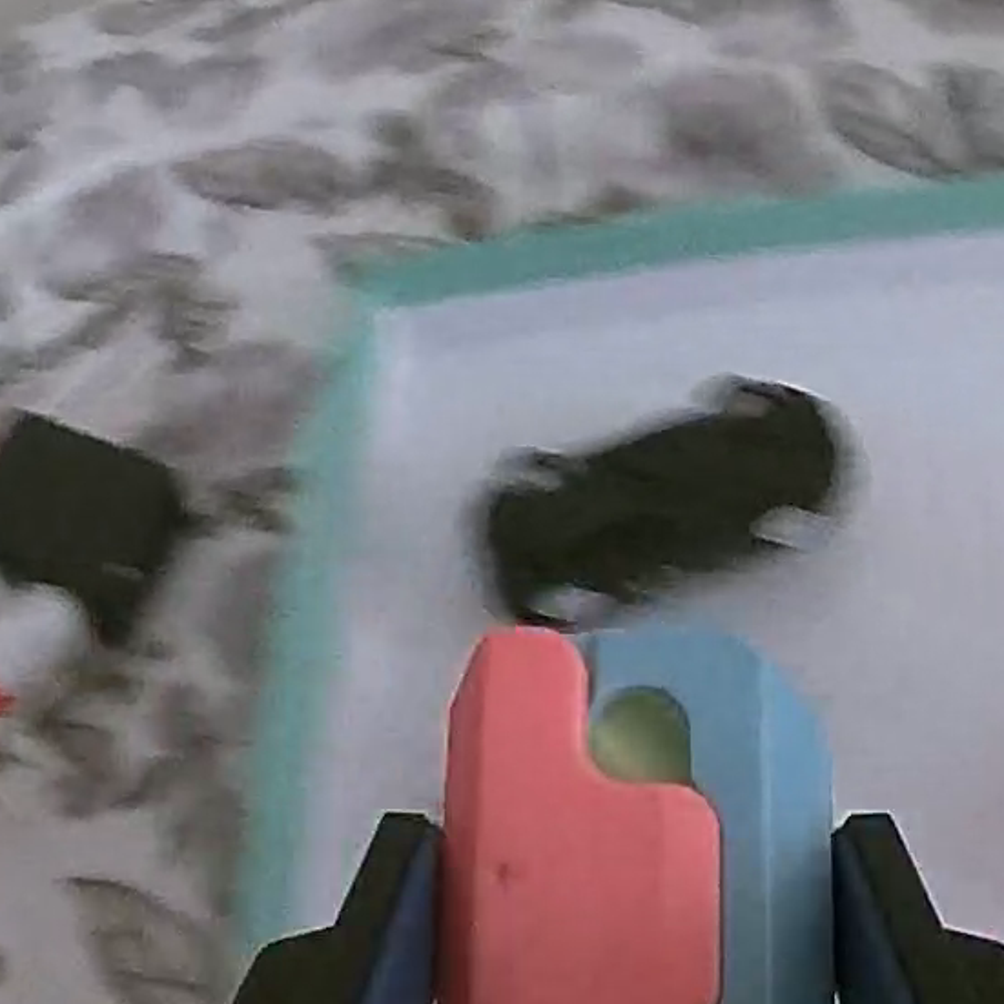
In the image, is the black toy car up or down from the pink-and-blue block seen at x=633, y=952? up
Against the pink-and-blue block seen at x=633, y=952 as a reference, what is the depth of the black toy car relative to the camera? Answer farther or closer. farther
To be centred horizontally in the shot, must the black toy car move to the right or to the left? left
